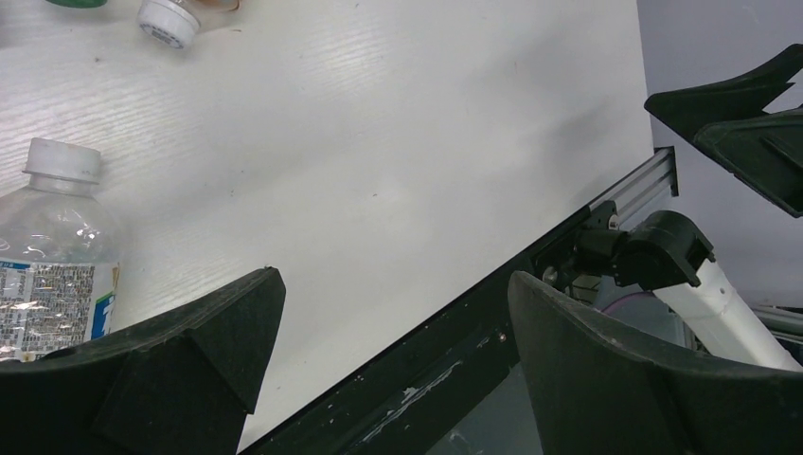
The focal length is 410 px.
Operator: Relative to the gripper, is the white cap located at (60,160) on the left side? True or false?
Robot: True
Operator: Which vertical direction in the frame gets the bottle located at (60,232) over to the white cap located at (60,160)?
Robot: Up
Operator: Is a 15 centimetres forward movement of the gripper going to undershoot the white cap located at (60,160) with the fingertips? True or false?
Robot: False
Operator: Does shifting the bottle leftward increase its distance from the gripper? True or false?
Robot: True
